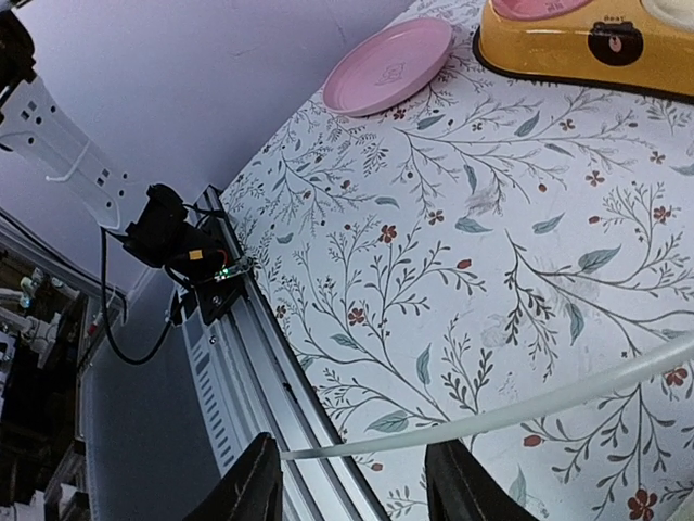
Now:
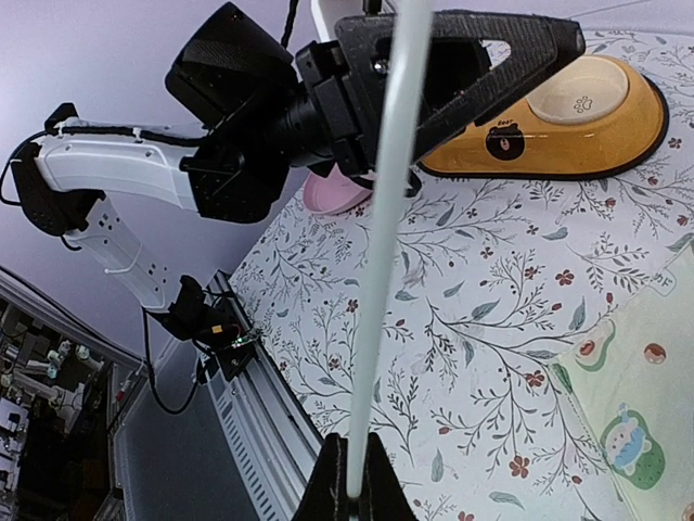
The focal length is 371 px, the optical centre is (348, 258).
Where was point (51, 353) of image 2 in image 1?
[24, 280]
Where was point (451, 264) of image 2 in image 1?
[542, 187]
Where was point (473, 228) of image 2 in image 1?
[571, 144]
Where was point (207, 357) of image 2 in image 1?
[185, 291]
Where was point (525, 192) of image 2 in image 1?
[640, 109]
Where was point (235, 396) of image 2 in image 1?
[214, 346]
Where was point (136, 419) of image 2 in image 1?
[104, 360]
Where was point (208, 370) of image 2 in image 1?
[185, 308]
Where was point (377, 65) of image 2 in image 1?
out of view
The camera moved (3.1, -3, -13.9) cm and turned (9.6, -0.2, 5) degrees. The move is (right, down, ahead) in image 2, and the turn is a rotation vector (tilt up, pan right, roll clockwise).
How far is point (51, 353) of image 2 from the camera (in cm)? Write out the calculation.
In image 1: (24, 280)
Lens distortion: too large to triangulate
Depth ≈ 94.9 cm
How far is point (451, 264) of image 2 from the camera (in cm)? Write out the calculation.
In image 1: (542, 187)
Lens distortion: too large to triangulate
Depth ≈ 39.3 cm
